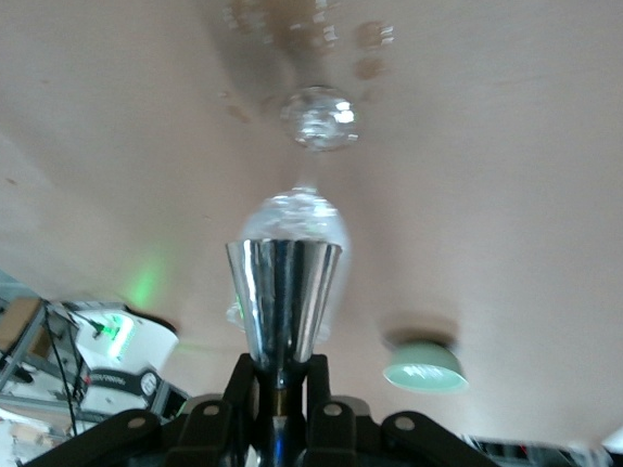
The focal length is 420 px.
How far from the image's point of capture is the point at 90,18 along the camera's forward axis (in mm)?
326

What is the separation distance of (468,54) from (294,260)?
0.803ft

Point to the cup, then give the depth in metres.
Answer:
(283, 302), 0.139 metres

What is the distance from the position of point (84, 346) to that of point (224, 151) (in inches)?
24.97

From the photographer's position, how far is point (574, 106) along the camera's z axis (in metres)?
0.322

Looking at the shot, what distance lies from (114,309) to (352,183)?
1.999 ft

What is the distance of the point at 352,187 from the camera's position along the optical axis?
437 mm

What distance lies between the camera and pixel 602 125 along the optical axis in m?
0.331

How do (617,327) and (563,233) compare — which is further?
(617,327)

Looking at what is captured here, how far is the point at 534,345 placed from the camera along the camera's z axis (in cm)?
66.5

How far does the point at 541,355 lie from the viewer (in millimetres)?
695

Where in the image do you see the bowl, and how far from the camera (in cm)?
(423,368), 68.4 cm

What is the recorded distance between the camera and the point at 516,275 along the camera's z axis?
1.703 ft

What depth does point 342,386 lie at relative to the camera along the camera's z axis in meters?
1.018

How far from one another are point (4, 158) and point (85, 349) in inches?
18.78

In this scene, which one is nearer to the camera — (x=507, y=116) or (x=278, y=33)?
(x=278, y=33)

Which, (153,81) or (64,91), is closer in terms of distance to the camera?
(153,81)

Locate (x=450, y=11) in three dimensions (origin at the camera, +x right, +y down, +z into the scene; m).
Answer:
(0.093, -0.149, 0.281)

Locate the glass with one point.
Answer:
[296, 225]

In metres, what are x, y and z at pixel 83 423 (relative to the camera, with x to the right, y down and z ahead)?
(-0.405, 0.337, 0.733)
